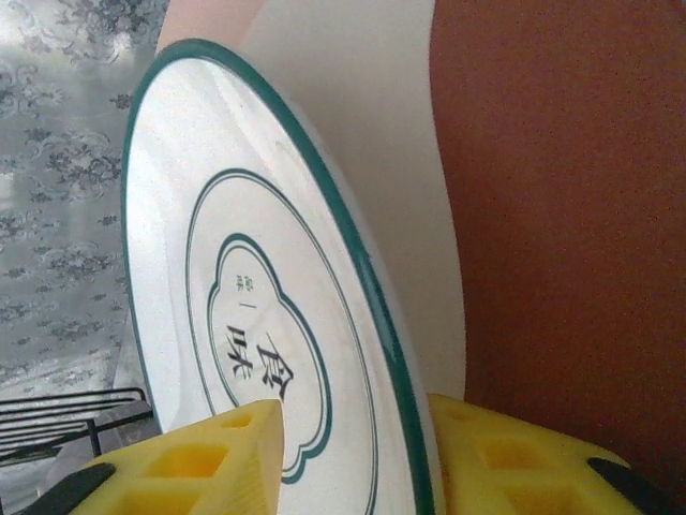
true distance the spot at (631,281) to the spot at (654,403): 2 cm
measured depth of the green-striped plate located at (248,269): 14 cm
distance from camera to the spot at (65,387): 53 cm
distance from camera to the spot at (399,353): 6 cm
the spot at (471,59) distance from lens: 8 cm
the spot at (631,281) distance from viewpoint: 7 cm
